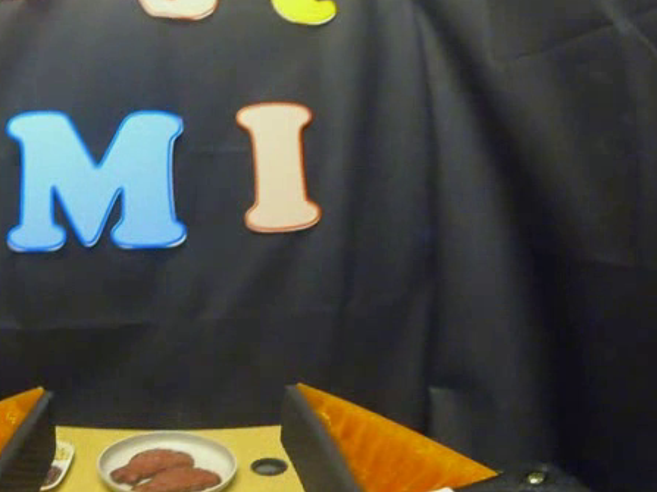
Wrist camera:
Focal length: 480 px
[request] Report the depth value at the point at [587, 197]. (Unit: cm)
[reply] 70.1 centimeters
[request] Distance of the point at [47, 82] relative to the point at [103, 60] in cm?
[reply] 12.5 centimeters
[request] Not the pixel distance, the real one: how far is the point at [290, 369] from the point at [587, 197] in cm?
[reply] 69.2 centimeters
